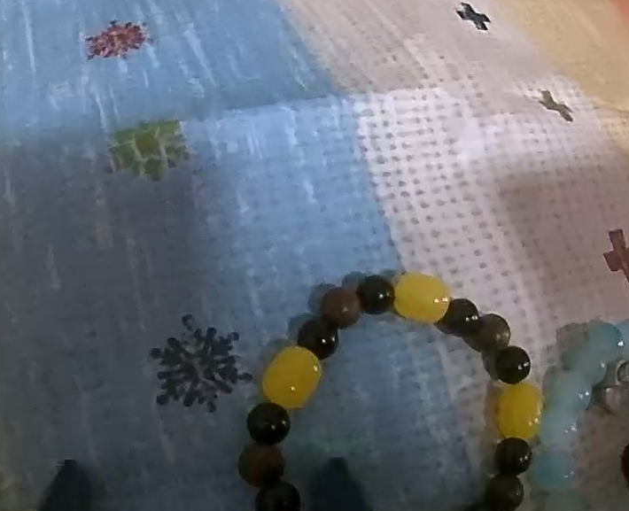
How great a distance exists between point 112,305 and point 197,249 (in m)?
0.03

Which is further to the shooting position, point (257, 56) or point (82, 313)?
point (257, 56)

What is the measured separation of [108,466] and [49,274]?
49mm

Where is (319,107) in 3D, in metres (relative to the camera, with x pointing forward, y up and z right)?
(0.159, 0.044, 0.003)

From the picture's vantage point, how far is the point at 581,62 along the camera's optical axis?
216 millimetres

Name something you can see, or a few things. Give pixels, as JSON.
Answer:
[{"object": "pale blue bead bracelet", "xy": [605, 448]}]

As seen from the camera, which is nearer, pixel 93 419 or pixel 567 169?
pixel 93 419

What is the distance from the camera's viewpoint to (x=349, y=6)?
0.635 feet

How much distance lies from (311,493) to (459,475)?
3.8 cm

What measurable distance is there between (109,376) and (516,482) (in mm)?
102

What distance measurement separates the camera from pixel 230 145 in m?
0.15

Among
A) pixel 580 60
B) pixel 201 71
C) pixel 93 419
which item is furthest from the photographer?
pixel 580 60

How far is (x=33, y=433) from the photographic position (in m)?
0.10

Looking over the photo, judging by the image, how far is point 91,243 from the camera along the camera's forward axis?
0.417ft

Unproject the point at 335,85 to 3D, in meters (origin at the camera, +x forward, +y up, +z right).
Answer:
(0.168, 0.054, 0.008)

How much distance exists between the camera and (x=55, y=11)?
0.552 feet

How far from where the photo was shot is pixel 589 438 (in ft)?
0.44

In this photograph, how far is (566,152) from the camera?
7.08 inches
